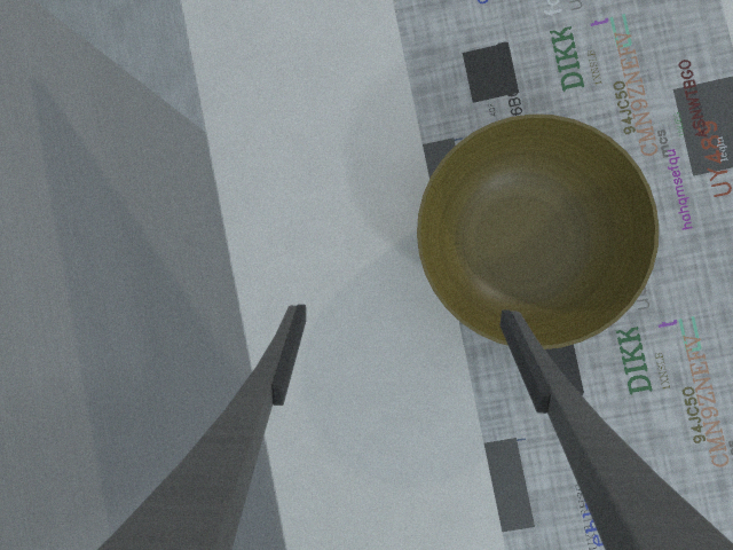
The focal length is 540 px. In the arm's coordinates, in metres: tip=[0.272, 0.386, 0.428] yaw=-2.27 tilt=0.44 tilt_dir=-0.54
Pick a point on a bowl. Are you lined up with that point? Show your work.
Bowl: pixel (538, 229)
Where the gripper would land: (411, 300)
Gap right in the image ≈ 0.111 m
Gap up in the image ≈ 0.065 m
Image right, in the arm's axes = (cos(yaw), sin(yaw)) = (cos(-2.27), sin(-2.27)) = (-0.644, -0.765)
Image up, in the arm's axes = (-sin(yaw), cos(yaw)) = (0.765, -0.644)
Move = gap right · image right + gap up · image up = 0.111 · (-0.644, -0.765) + 0.065 · (0.765, -0.644) = (-0.022, -0.127) m
Target = tip + move = (0.272, 0.386) + (-0.022, -0.127) = (0.250, 0.259) m
Distance to move = √((-0.022)² + (-0.127)²) = 0.129 m
Lined up (within 0.02 m)? 0.129 ≥ 0.02, so no
